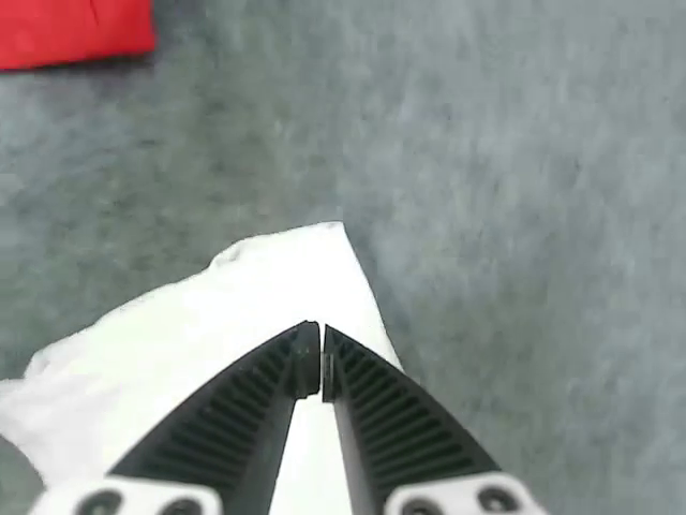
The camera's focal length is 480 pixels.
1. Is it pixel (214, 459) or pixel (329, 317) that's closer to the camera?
Pixel (214, 459).
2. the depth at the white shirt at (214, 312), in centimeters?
20.6 cm.
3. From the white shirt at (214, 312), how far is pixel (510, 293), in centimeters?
13.5 cm.
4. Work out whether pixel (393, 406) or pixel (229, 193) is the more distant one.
Pixel (229, 193).
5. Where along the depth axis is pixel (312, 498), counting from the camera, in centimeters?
22.7 cm.
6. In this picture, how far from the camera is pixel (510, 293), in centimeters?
22.8 cm.
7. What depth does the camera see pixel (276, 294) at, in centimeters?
20.9 cm.
